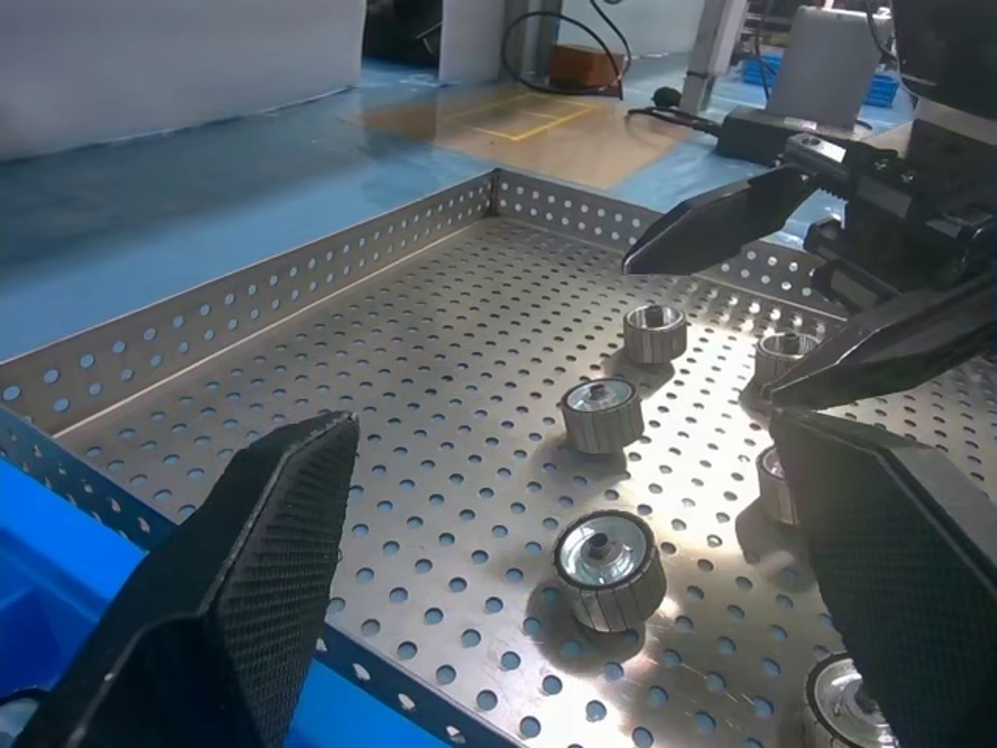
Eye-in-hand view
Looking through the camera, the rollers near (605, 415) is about ten inches away.
